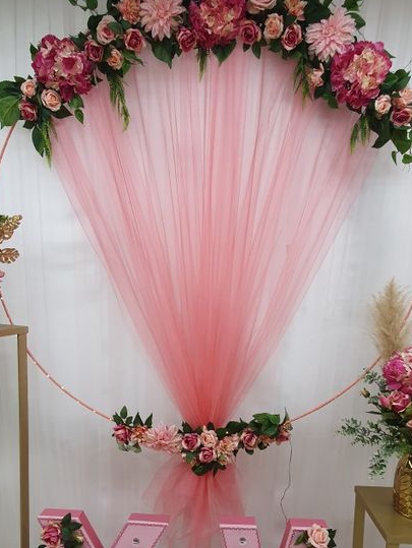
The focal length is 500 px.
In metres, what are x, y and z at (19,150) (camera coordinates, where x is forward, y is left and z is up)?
(1.96, 0.70, 0.46)

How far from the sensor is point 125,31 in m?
1.78

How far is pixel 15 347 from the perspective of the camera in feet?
6.50

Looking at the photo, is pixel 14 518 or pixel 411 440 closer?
pixel 411 440

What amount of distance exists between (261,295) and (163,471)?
0.77 meters

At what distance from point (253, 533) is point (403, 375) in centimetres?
72

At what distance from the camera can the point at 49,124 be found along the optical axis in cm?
187

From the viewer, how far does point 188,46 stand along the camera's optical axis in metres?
1.77

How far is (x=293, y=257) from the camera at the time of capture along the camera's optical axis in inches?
72.5

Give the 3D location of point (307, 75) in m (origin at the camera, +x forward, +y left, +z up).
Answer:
(1.78, -0.34, 0.66)

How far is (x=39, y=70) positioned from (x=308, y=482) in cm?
183

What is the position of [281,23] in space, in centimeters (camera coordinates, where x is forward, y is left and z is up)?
(173, -24, 81)

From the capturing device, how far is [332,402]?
192 centimetres

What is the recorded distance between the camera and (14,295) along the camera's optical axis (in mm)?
1978

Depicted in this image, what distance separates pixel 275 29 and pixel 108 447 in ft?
5.39

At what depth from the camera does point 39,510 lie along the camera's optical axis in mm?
2026

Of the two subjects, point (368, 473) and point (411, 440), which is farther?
point (368, 473)

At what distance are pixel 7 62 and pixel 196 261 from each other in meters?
1.02

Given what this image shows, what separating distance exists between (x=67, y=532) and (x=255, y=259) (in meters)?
1.13

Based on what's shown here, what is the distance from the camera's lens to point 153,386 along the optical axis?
1953mm

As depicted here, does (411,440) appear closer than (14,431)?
Yes
